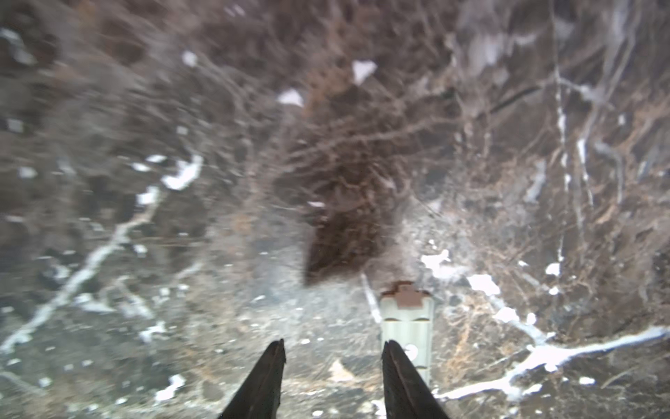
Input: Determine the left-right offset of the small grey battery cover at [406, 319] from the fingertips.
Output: 1.5 inches right
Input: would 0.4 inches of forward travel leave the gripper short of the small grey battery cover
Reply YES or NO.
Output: YES
